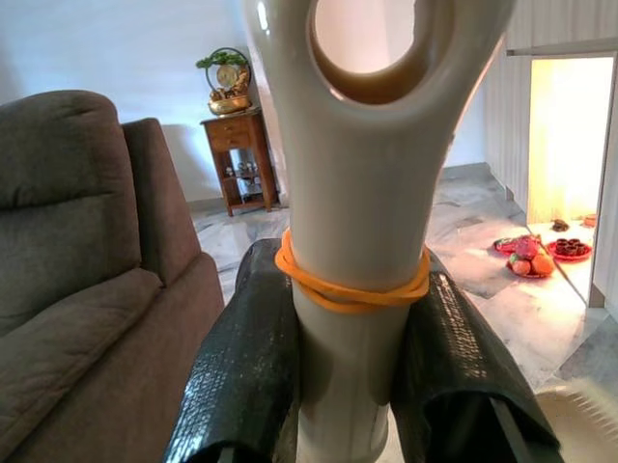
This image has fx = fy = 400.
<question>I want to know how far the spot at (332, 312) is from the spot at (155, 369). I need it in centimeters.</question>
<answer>87.1</answer>
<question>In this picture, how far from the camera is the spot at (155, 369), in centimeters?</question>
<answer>81.7</answer>
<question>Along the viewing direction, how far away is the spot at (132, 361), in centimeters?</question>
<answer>77.3</answer>
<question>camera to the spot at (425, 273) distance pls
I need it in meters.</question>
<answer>0.061</answer>
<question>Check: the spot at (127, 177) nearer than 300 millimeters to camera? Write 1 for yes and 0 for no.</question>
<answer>0</answer>
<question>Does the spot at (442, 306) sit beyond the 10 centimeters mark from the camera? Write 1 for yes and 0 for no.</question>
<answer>0</answer>
